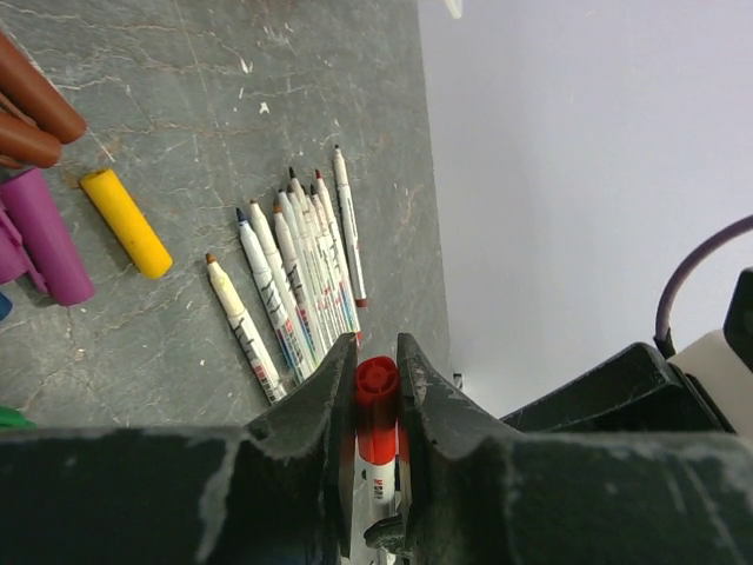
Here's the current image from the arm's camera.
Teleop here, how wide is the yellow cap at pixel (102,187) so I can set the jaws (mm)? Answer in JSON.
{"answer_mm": 11}
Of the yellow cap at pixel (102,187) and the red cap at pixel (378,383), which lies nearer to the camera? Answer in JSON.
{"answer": "red cap"}
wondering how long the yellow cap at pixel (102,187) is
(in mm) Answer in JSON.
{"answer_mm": 42}
